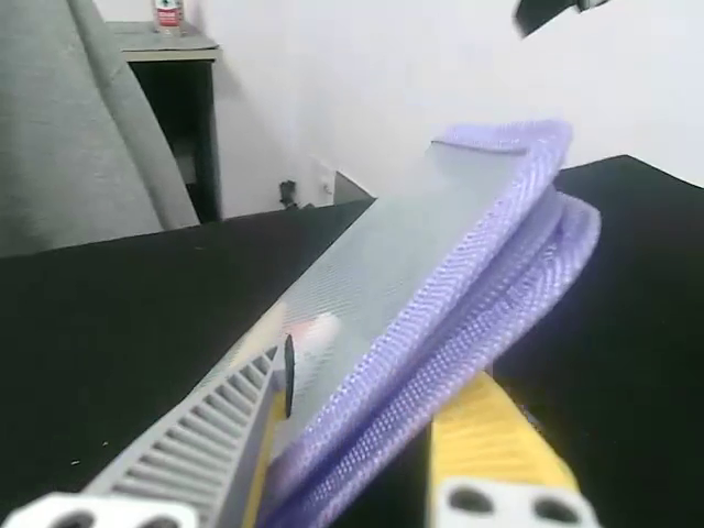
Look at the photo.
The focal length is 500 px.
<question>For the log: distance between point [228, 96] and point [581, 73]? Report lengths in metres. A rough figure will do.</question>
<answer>about 1.05 m</answer>
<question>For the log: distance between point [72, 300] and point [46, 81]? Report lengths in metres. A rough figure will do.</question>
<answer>about 0.29 m</answer>
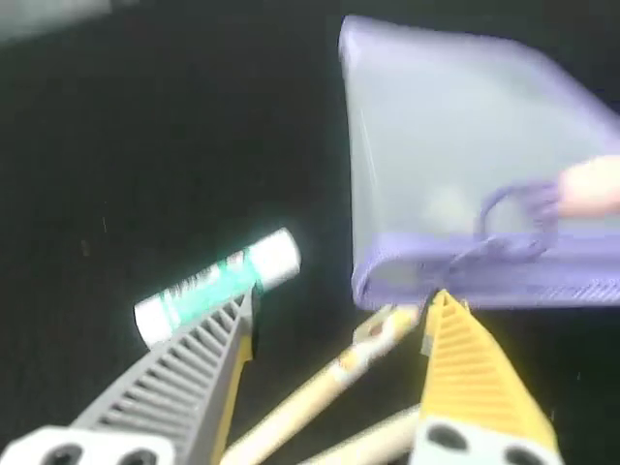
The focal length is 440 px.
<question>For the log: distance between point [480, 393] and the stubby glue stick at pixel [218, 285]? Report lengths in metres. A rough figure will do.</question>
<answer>about 0.16 m</answer>
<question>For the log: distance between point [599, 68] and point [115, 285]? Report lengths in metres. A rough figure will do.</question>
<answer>about 0.36 m</answer>
